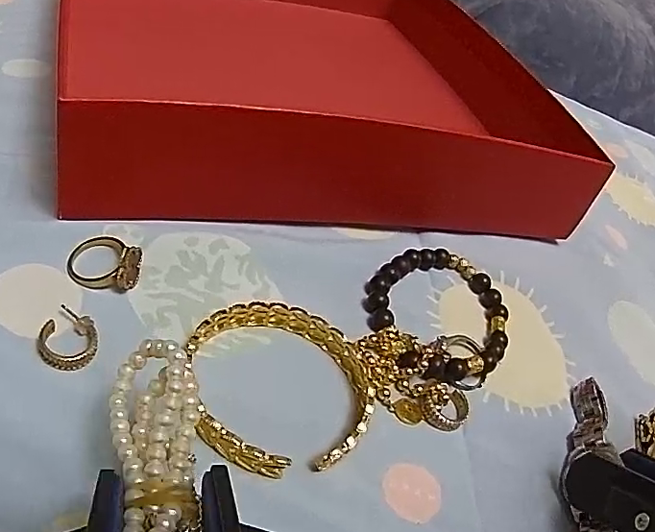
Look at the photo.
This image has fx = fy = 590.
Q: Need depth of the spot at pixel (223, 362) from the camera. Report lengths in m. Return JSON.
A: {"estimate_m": 0.174}
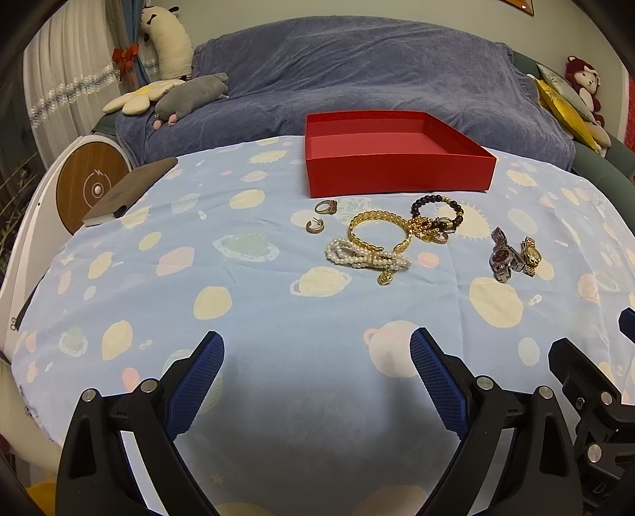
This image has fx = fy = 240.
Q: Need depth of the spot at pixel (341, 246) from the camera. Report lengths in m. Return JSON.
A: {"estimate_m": 0.210}
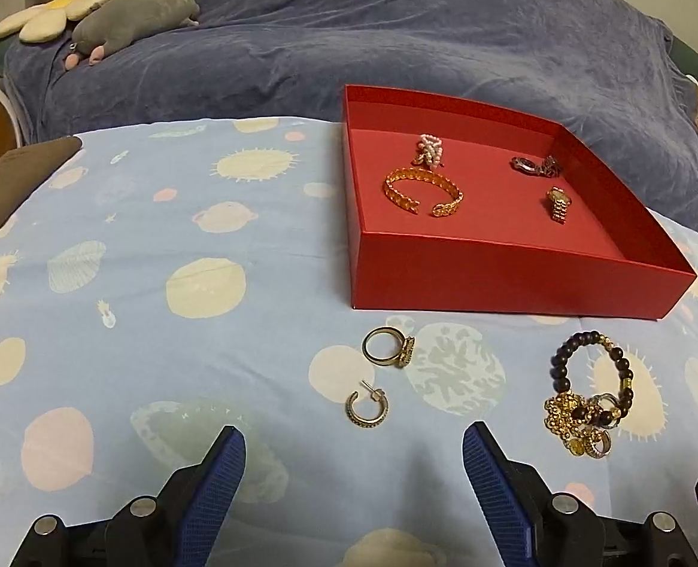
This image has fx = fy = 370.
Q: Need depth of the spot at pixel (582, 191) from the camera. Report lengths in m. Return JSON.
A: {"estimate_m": 0.312}
